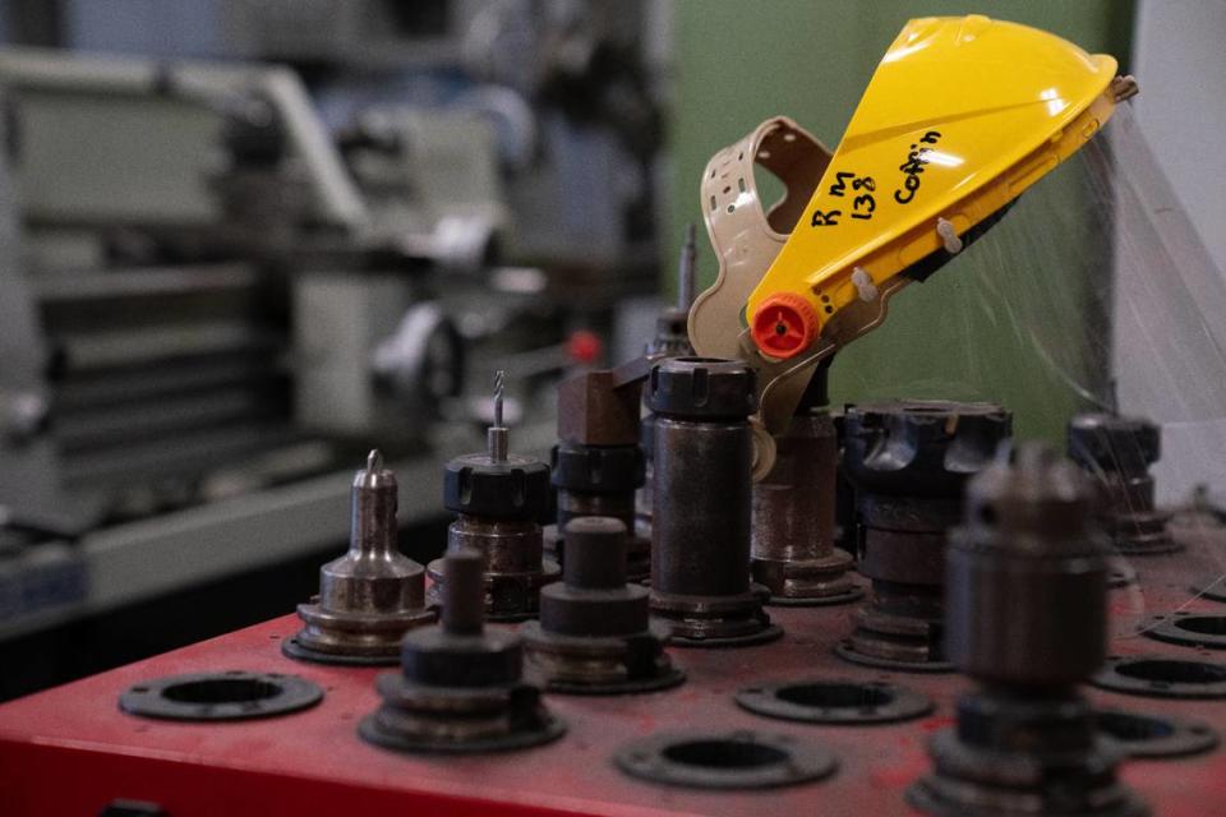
### In this photo, does the yellow face shield lie less than 2.1 meters from the point the shot was taken from? (Y/N)
Y

### In this photo, does the drill bit near (498,428) lie less than 2.4 meters from the point the shot was taken from? (Y/N)
Y

### In this photo, does the worn metal tooling near (704,503) lie less than 0.6 meters from the point the shot was taken from? (Y/N)
N

### In this photo, does the cylindrical metal tool near (659,351) lie less than 2.1 meters from the point the shot was taken from? (Y/N)
Y

### In this photo, does point (834,258) lie less than 2 meters from the point the shot was taken from? (Y/N)
Y

### In this photo, does point (562,613) lie less than 0.84 meters from the point the shot was taken from? (Y/N)
N

### Calculate the distance from the worn metal tooling near (704,503) to the yellow face shield near (889,192). Answer in a sentence.
Taking depth into account, the worn metal tooling near (704,503) and the yellow face shield near (889,192) are 0.17 meters apart.

